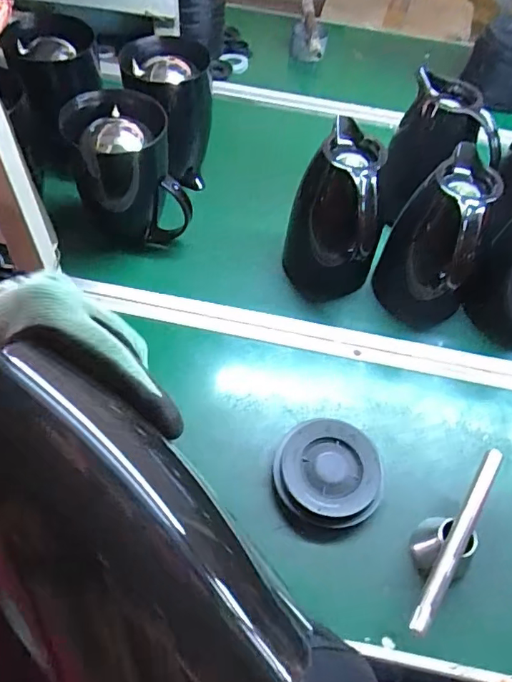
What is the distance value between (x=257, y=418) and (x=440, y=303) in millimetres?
313

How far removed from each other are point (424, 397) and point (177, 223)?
426 millimetres

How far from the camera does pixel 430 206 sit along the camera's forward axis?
0.630 metres

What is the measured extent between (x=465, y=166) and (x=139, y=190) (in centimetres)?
42.3

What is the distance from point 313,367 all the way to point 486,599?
1.037 feet

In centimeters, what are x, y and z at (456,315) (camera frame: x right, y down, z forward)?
(28.2, -3.6, 73.5)

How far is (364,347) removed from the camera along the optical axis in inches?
27.30

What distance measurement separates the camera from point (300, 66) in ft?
3.719

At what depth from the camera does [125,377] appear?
25.4cm

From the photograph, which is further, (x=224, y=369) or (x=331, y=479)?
(x=224, y=369)

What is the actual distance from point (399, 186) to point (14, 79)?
1.867 feet

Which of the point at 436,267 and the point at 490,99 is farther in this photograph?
the point at 490,99

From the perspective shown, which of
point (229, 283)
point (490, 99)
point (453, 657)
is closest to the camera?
point (453, 657)

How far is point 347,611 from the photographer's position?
0.518 metres

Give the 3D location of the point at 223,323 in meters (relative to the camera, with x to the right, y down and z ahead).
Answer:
(-0.044, -0.024, 0.703)

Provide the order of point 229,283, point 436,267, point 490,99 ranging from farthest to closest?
point 490,99 → point 229,283 → point 436,267

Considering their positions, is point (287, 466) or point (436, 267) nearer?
point (287, 466)

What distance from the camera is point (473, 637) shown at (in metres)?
0.516

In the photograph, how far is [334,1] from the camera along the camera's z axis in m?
1.447

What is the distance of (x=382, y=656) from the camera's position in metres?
0.498

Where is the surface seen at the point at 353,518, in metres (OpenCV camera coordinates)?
(0.102, 0.186, 0.548)

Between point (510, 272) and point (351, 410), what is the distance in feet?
0.927

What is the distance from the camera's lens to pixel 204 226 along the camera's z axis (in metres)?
0.815
